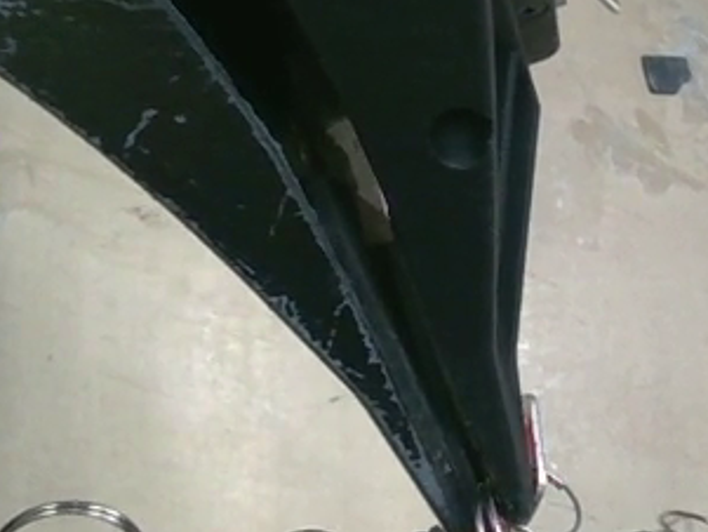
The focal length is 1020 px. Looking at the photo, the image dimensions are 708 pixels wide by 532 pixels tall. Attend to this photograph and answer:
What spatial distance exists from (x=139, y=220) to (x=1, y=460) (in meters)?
0.110

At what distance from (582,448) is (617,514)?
0.107 ft

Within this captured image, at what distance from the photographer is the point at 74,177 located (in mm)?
449

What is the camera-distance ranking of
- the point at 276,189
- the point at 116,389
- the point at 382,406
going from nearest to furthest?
the point at 276,189
the point at 382,406
the point at 116,389

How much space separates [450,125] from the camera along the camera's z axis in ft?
0.418

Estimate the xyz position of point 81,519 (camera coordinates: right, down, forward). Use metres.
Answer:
(-0.098, 0.094, 0.395)

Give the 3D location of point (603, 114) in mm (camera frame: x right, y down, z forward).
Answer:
(127, -77, 510)

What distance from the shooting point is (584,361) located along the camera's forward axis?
17.85 inches

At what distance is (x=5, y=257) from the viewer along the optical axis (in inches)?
16.95

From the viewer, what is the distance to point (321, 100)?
13.2 cm

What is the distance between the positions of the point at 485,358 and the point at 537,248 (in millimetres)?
330

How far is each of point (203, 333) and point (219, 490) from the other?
0.213 ft

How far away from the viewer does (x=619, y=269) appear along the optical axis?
476mm

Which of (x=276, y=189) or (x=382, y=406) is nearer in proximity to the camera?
(x=276, y=189)

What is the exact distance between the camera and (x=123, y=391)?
416 mm

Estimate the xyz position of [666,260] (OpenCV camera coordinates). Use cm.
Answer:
(15.3, -0.3, 48.3)

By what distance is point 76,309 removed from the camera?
42.6cm

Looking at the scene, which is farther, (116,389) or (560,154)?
(560,154)

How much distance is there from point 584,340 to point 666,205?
0.090 m

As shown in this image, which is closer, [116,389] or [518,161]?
[518,161]

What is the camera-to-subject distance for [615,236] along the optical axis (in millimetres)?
483

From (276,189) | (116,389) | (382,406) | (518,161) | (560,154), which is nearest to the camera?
(276,189)

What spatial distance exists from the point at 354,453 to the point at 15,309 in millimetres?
141
